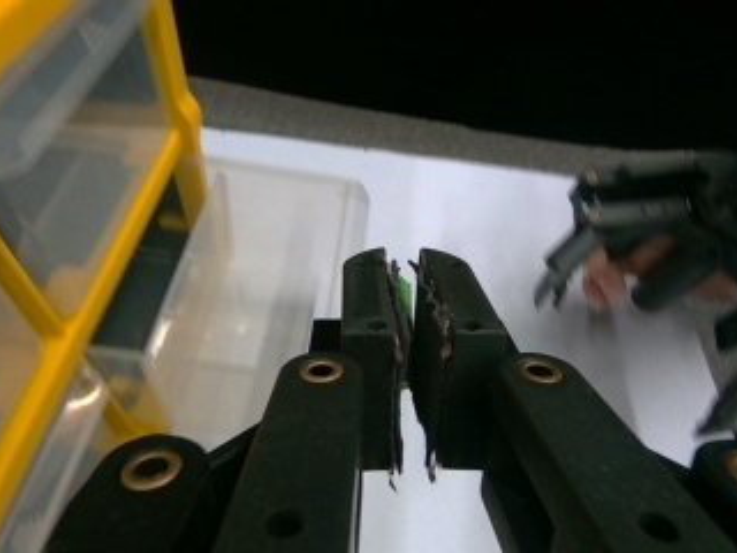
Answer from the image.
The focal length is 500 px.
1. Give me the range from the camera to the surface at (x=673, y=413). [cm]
approximately 31.7 cm
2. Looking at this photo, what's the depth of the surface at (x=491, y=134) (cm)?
approximately 148.9 cm
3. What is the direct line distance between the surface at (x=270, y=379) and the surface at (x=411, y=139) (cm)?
approximately 131.0 cm
